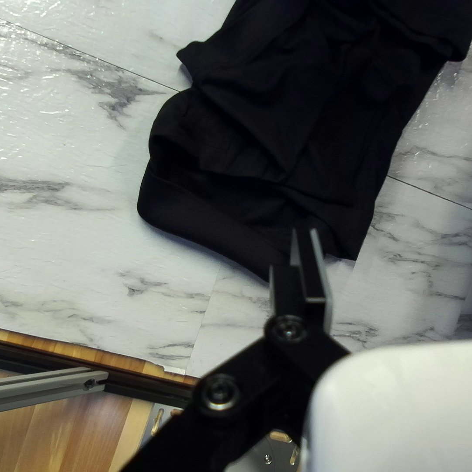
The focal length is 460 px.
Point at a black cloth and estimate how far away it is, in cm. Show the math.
Position in the image: (312, 71)
Opposite edges: (183, 48), (393, 149)
Apparent size = √((393 - 183)² + (149 - 48)²) = 233 px
True size ≈ 24.3 cm
Distance = focal length · true size / apparent size = 460 · 24.3 / 233 = 48.0 cm
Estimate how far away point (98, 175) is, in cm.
44.4
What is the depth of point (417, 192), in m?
0.537
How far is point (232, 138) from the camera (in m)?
0.452
